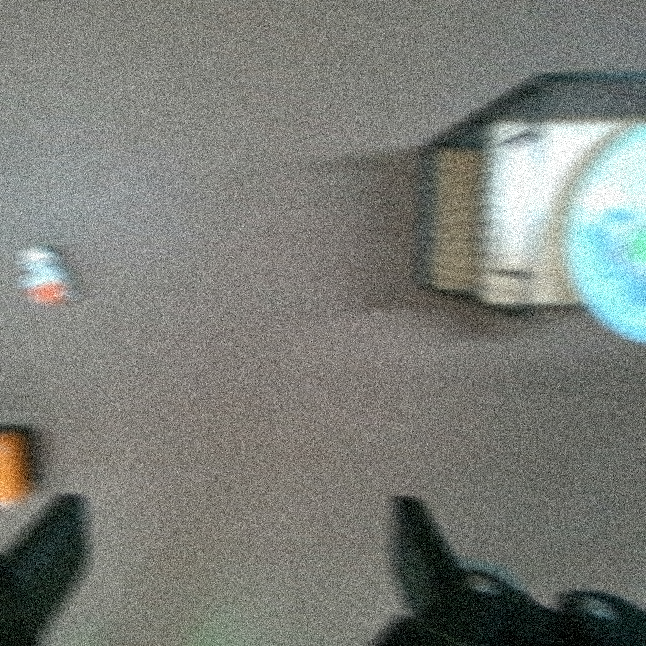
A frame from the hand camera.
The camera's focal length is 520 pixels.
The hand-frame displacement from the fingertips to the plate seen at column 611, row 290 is 29.2 cm right, 7.1 cm up and 27.3 cm forward.
